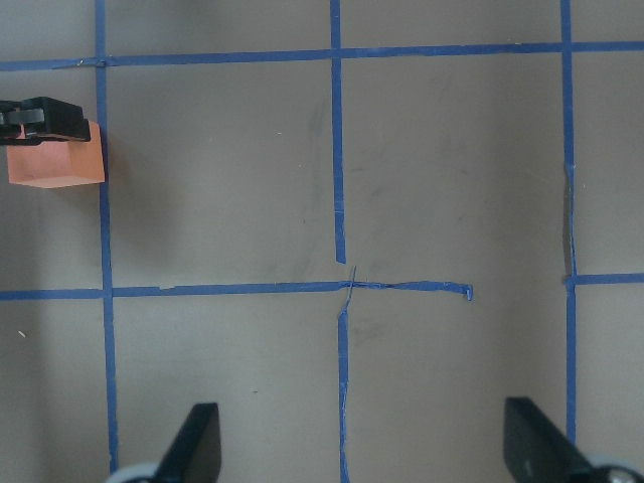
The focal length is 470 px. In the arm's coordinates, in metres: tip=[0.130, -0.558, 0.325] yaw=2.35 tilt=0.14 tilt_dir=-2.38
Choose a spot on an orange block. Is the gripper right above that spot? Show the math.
Orange block: at (52, 163)
Where the gripper would land: (338, 309)
Offset right in the picture ≈ -0.256 m
Offset up in the picture ≈ 0.145 m
Picture right, in the arm's axes = (cos(yaw), sin(yaw)) = (cos(2.35), sin(2.35)) = (-0.703, 0.711)
Picture up, in the arm's axes = (-sin(yaw), cos(yaw)) = (-0.711, -0.703)
Move = offset right × picture right + offset up × picture up = -0.256 × (-0.703, 0.711) + 0.145 × (-0.711, -0.703) = (0.077, -0.284) m
Goal = tip + move = (0.130, -0.558) + (0.077, -0.284) = (0.207, -0.842) m
Length of the move = √(0.077² + (-0.284)²) = 0.294 m
Lined up (within 0.02 m)? 0.294 ≥ 0.02, so no
